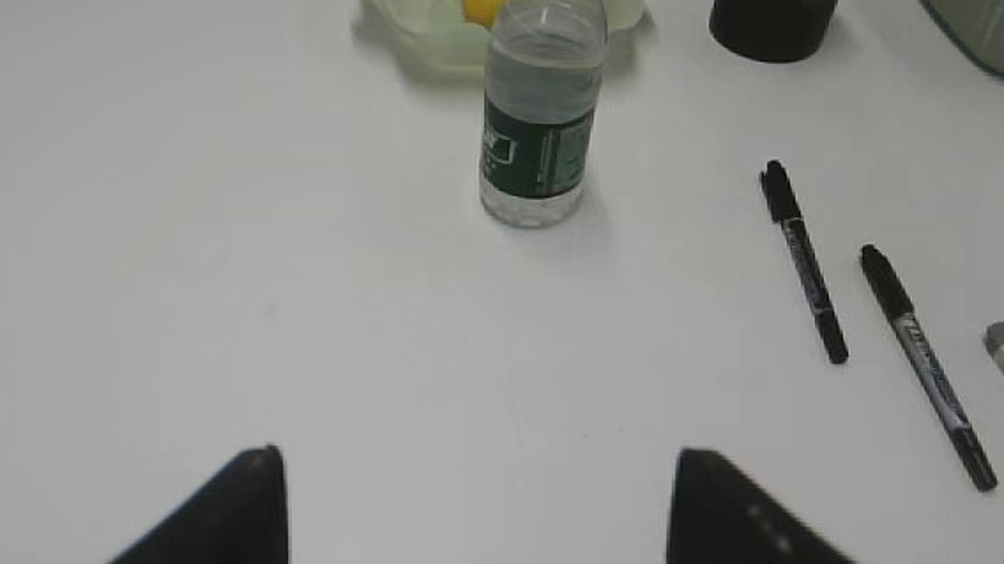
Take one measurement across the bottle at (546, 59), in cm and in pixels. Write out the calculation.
Actual size ≈ 5.5 cm
Edge pixels: (488, 49), (601, 70)
Apparent size = sqrt((601 - 488)^2 + (70 - 49)^2) = 115 px
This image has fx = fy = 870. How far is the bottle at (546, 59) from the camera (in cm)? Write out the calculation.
Depth = focal length * actual size / apparent size = 870 * 5.5 / 115 = 41.6 cm
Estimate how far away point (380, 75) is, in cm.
58.0
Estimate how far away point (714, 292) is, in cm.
46.3
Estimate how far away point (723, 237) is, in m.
0.49
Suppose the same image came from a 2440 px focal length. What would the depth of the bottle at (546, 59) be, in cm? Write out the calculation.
Depth = focal length * actual size / apparent size = 2440 * 5.5 / 115 = 116.7 cm
